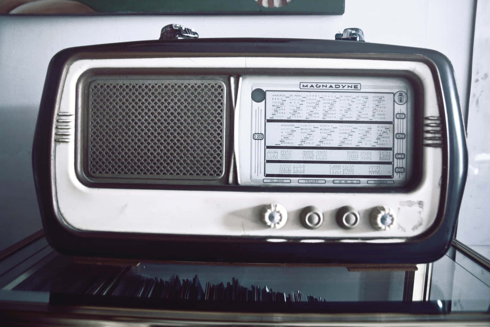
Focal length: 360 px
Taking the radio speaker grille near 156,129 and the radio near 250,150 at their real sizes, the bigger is the radio.
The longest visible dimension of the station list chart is 15.7 centimeters.
